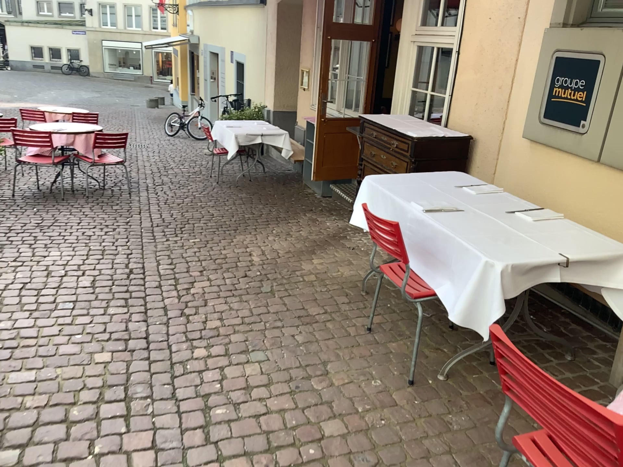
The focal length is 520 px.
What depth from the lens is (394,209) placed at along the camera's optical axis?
2.87m

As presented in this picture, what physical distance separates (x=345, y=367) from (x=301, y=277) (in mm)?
1229

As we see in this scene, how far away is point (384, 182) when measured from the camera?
3262 mm

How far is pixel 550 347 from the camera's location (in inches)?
108

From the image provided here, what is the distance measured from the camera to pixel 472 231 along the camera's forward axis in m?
2.41

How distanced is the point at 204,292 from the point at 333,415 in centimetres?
152

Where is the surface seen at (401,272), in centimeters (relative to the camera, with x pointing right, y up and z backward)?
(48, -20, -263)

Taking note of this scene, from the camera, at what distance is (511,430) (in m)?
2.21

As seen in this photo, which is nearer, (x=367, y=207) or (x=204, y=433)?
(x=204, y=433)

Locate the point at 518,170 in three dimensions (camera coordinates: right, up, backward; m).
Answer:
(1.49, 0.45, -3.66)

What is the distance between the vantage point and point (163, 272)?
3730 millimetres

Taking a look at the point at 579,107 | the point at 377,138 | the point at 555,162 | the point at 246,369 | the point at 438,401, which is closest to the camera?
the point at 438,401

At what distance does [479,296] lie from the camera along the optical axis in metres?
2.12

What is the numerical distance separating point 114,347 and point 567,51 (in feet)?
10.1

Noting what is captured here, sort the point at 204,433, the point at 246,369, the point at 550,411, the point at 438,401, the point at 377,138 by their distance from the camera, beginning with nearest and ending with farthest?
the point at 550,411 → the point at 204,433 → the point at 438,401 → the point at 246,369 → the point at 377,138

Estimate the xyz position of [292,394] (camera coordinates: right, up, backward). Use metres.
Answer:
(-0.06, -0.71, -2.31)

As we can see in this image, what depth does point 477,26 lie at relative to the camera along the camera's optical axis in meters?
4.09

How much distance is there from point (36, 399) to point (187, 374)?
63 cm

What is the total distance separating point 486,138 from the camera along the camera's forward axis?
4035 mm

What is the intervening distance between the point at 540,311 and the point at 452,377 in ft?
3.37

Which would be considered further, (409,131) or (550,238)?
(409,131)

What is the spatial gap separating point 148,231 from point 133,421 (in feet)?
9.16

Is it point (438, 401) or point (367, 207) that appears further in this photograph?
point (367, 207)
